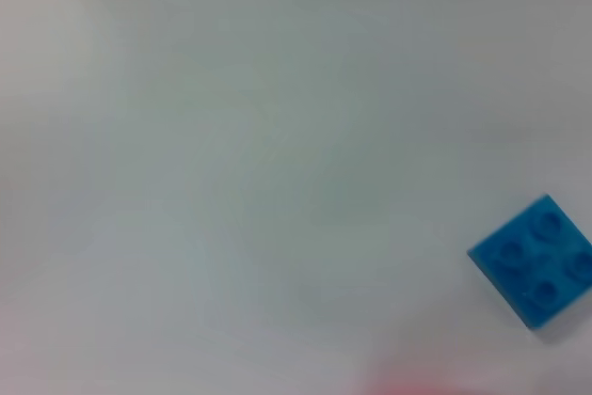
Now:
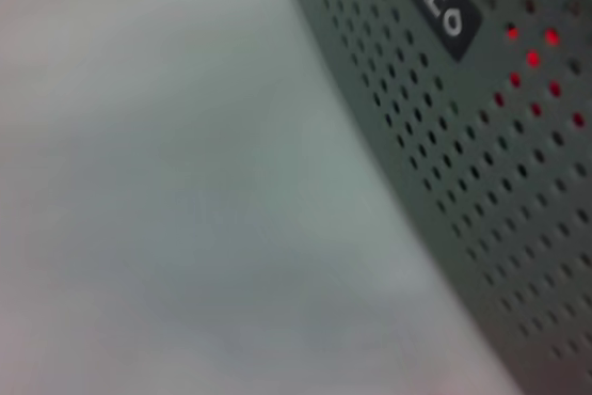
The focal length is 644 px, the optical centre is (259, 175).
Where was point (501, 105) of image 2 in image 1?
out of view
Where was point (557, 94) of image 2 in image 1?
out of view
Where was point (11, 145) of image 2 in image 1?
out of view
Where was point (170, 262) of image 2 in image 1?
[450, 17]
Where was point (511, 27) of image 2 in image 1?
out of view
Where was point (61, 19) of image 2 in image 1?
out of view
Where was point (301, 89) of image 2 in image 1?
out of view
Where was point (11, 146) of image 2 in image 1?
out of view
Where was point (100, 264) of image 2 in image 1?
[375, 8]
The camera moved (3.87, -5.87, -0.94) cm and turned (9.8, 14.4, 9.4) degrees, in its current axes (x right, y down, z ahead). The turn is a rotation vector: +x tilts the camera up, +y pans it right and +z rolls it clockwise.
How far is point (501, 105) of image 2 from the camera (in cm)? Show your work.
Same point in image 1: out of view, so can't triangulate
Depth by eye: about 19.6 cm
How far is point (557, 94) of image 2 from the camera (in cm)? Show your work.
Same point in image 1: out of view, so can't triangulate
Depth by eye: about 17.3 cm
